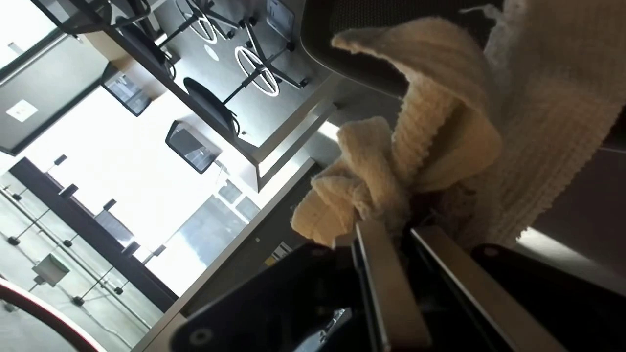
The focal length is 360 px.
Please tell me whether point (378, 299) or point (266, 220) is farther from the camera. Point (266, 220).
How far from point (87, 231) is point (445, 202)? Approx. 5654 millimeters.
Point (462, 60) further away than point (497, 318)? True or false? True.
